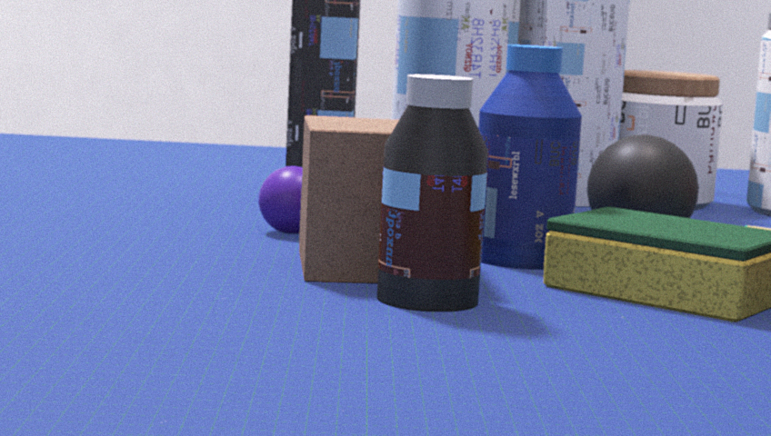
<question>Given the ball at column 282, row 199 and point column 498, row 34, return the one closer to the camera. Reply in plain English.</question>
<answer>The ball at column 282, row 199 is nearer the lens.</answer>
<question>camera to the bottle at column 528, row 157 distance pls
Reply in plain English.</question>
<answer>Maybe 27.8 inches.</answer>
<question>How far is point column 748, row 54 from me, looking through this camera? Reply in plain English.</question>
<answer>Roughly 158.1 inches.</answer>
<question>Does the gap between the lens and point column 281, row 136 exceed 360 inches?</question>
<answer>No.</answer>
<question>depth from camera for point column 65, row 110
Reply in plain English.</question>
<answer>Somewhere near 135.8 inches.</answer>
